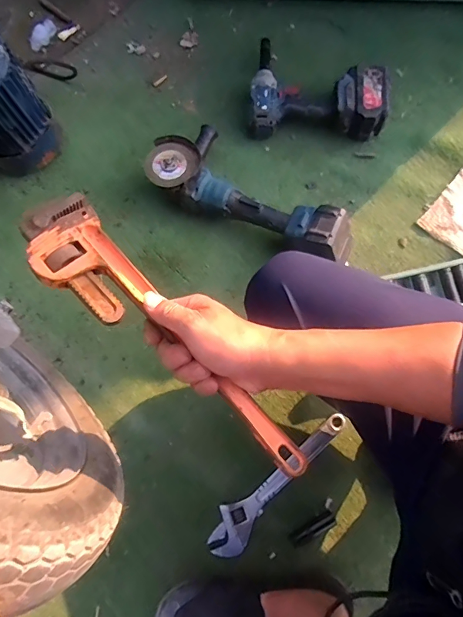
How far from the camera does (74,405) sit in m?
0.558

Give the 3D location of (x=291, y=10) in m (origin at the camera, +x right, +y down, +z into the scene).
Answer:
(0.125, -0.620, 0.910)

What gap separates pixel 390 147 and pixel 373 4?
27.7cm

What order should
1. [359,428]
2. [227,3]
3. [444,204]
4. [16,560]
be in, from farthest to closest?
[227,3] > [444,204] > [359,428] > [16,560]

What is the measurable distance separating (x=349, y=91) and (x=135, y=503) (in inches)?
32.10

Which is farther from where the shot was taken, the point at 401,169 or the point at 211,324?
the point at 401,169

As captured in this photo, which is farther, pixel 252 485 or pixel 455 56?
pixel 455 56

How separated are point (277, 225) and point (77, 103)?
0.490 meters

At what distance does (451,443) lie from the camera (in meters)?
0.439

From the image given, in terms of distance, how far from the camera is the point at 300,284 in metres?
0.551

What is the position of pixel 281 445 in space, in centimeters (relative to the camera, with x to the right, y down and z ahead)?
(4.8, 13.0, 41.5)

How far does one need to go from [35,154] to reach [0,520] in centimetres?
68.9

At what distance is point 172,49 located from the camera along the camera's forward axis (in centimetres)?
94.0

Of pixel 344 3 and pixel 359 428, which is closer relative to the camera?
pixel 359 428

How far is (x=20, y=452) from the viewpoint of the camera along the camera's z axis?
1.554ft

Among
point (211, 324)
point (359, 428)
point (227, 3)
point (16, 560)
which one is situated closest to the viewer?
point (16, 560)

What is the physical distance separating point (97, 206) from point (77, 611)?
66.5 cm

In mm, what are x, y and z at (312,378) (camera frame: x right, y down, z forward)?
(70, 61, 379)

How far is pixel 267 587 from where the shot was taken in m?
0.652

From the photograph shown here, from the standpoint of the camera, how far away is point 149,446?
715mm

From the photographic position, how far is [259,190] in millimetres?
860

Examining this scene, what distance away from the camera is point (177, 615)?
61.9cm

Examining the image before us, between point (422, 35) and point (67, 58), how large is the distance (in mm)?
728
